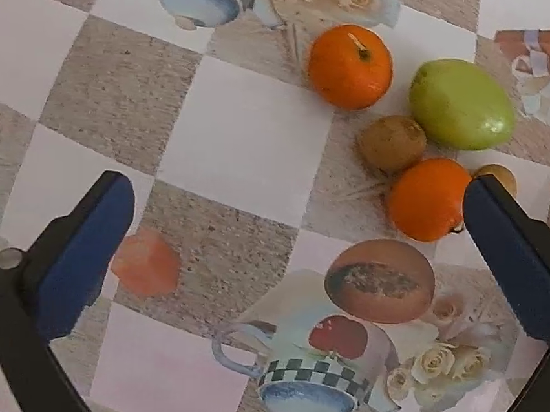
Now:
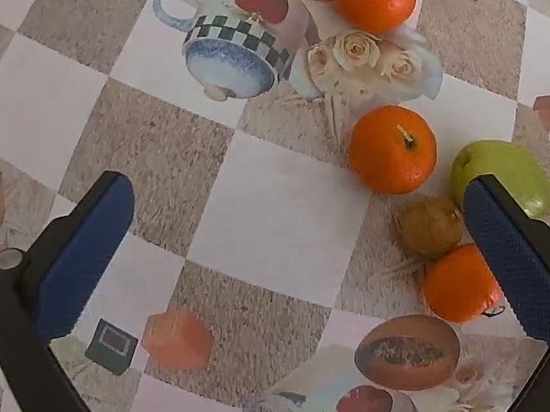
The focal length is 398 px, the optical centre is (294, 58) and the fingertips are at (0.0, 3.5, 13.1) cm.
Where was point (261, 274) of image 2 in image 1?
[227, 191]
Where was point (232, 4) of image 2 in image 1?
out of view
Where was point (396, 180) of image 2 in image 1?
[352, 90]
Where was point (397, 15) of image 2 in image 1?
out of view
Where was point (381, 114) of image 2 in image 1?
[336, 31]
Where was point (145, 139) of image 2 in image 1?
[120, 66]
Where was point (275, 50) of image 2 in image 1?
out of view
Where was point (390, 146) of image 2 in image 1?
[344, 55]
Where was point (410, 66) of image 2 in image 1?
out of view
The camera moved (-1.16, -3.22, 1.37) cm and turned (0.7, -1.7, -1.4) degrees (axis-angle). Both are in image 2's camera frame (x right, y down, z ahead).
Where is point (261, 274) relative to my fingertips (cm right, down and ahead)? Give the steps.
Same point in image 1: (227, 191)
Lens distortion: too large to triangulate
Depth by eye ≈ 15.1 cm
Right of the camera ≈ -1.4 cm
Down from the camera ≈ 9.2 cm
Offset = (right, down, depth) − fingertips = (-1.4, 9.2, 15.1) − (0.0, 3.5, 13.1) = (-1.4, 5.7, 2.0) cm
Is that point where the fingertips would close? no
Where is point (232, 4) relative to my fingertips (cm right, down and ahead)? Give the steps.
Same point in image 1: out of view, so can't triangulate
Depth by eye ≈ 19.5 cm
Right of the camera = (x − centre x) × depth ÷ focal length = (232 − 294) × 19.5 ÷ 398 = -3.0 cm
Down from the camera = (y − centre y) × depth ÷ focal length = (4 − 58) × 19.5 ÷ 398 = -2.6 cm
Offset = (right, down, depth) − fingertips = (-3.0, -2.6, 19.5) − (0.0, 3.5, 13.1) = (-3.0, -6.1, 6.4) cm
Is that point where the fingertips would close? no
